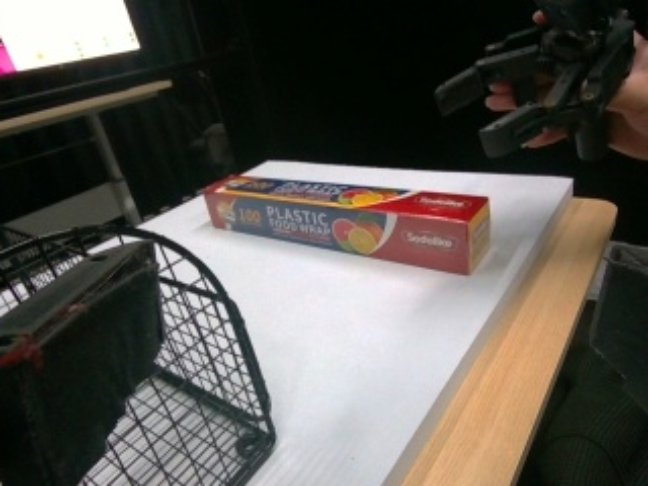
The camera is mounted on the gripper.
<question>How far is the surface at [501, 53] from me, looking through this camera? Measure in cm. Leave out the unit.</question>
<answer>35.9</answer>
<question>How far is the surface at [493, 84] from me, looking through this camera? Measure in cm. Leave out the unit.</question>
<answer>36.0</answer>
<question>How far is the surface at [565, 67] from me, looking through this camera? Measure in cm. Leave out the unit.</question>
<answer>30.8</answer>
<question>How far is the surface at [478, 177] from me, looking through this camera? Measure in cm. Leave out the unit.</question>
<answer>56.3</answer>
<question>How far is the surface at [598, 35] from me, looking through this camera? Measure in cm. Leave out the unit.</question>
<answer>29.9</answer>
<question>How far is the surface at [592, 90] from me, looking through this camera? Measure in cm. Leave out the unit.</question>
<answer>28.5</answer>
